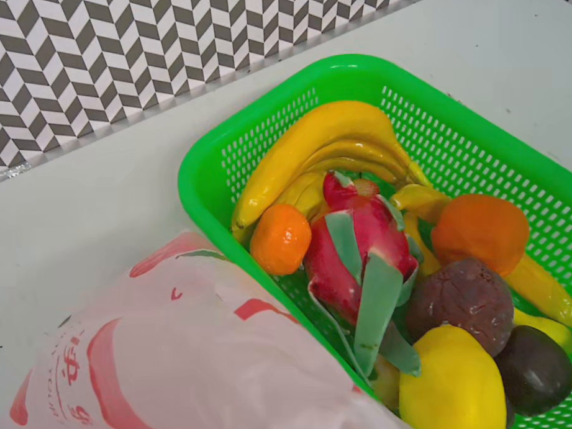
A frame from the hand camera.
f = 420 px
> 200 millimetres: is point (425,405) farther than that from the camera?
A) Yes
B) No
A) Yes
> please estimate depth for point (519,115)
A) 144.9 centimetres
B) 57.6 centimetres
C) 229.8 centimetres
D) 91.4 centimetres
B) 57.6 centimetres
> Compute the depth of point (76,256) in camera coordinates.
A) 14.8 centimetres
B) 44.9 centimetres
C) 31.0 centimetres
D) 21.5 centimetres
B) 44.9 centimetres
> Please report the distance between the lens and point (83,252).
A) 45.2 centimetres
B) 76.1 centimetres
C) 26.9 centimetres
A) 45.2 centimetres
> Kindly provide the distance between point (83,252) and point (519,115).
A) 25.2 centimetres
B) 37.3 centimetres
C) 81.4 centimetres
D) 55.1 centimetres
D) 55.1 centimetres
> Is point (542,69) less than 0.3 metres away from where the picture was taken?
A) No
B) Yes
A) No
